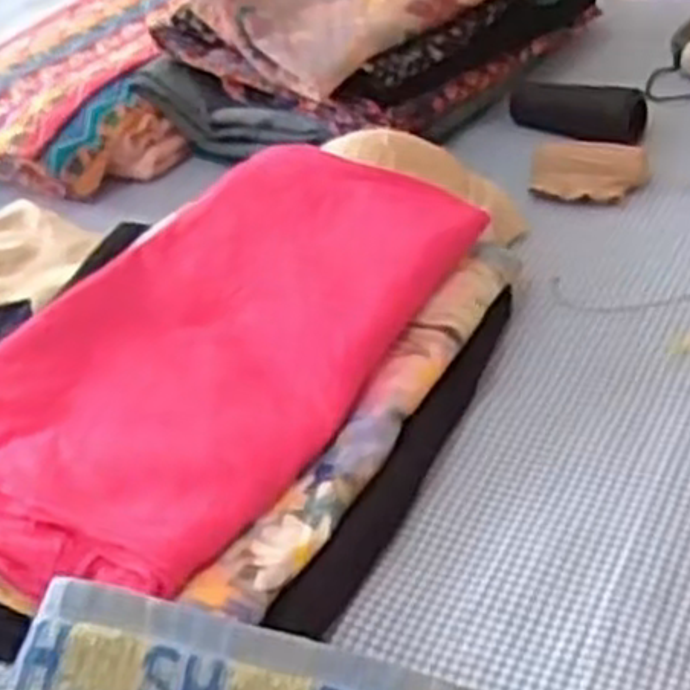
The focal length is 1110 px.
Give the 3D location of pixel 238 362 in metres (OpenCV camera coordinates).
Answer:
(-0.056, 0.008, 0.604)

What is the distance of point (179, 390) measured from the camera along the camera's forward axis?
589 millimetres

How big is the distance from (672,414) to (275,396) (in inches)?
8.31

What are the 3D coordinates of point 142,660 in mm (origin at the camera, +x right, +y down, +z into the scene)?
(-79, 123, 465)

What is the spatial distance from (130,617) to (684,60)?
61.2 cm

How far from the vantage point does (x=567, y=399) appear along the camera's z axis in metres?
0.602

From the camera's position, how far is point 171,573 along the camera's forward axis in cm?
49.2

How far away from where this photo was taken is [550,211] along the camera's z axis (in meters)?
0.735

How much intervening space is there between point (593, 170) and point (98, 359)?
14.04 inches

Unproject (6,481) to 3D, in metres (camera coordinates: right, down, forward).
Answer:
(-0.152, 0.060, 0.531)

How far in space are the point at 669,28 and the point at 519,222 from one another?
1.061ft

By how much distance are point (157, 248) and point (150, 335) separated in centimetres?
6.3

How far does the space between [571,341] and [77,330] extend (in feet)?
0.906

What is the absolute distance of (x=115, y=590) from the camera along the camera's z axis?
0.478m

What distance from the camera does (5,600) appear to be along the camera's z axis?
1.720 ft

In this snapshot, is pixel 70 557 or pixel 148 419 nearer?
pixel 70 557

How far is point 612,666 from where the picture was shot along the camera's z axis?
482 mm

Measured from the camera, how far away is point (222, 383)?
59.3 centimetres

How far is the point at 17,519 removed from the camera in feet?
1.700
